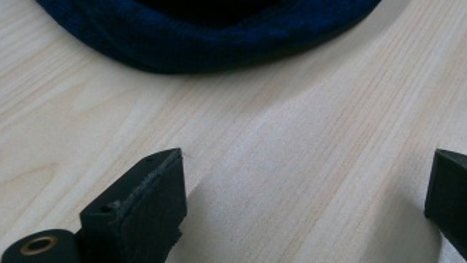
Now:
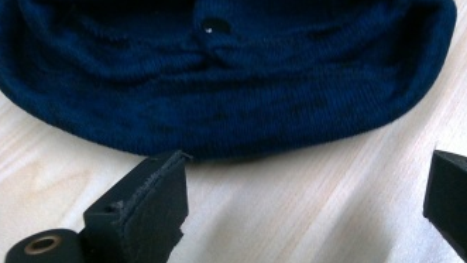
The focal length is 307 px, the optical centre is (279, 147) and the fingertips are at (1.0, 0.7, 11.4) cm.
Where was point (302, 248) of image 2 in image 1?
[308, 248]
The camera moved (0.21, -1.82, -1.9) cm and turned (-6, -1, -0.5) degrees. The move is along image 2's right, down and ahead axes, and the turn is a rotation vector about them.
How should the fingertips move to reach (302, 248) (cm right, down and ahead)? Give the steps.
In image 1: (308, 248)
Lens distortion: small
With the camera's turn undone = (308, 248) rotated by (6, 1, 0.5) degrees = (312, 214)
Disparity in y = 214 - 248 = -34 px
Pixels from centre = 214 - 147 = 67 px
Depth = (focal length * move down - pixels from centre * move ahead) / disparity = (307 * (-1.82) - 67 * (-1.9)) / (-34) = (-558.74 - (-127.3)) / (-34) = -431.44 / (-34) = 12.7 cm
Right of the camera = (x - centre x) * depth / focal length = (302 - 279) * 12.7 / 307 = 1.0 cm
Down from the camera = (y - centre y) * depth / focal length = (248 - 147) * 12.7 / 307 = 4.2 cm
Offset = (right, down, depth) - fingertips = (1.0, 4.2, 12.7) - (1.0, 0.7, 11.4) = (0.0, 3.5, 1.3) cm
Between the fingers? no
